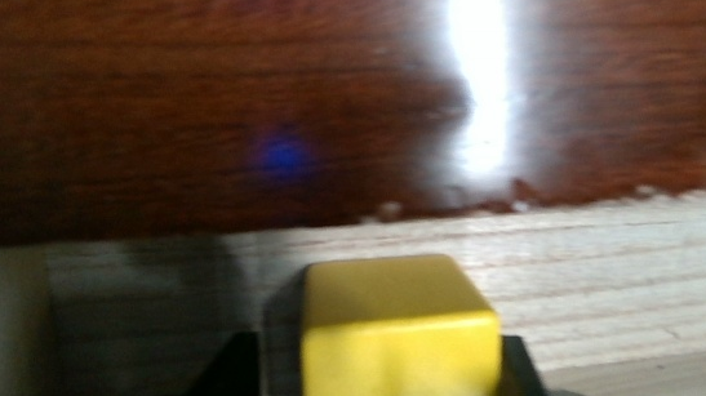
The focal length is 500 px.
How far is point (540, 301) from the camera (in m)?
0.183
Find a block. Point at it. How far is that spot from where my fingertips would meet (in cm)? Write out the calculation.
Where the fingertips would meet: at (383, 355), depth ≈ 16.4 cm
Block: at (400, 333), depth ≈ 12.3 cm
Ahead = object depth - fingertip depth = 12.3 - 16.4 = -4.1 cm
Right of the fingertips ≈ 0.7 cm
Down from the fingertips ≈ -2.0 cm
Distance = sqrt(ahead^2 + right^2 + down^2) = sqrt((-4.1)^2 + 0.7^2 + (-2.0)^2) = 4.6 cm
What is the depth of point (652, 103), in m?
0.082
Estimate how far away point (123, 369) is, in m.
0.159
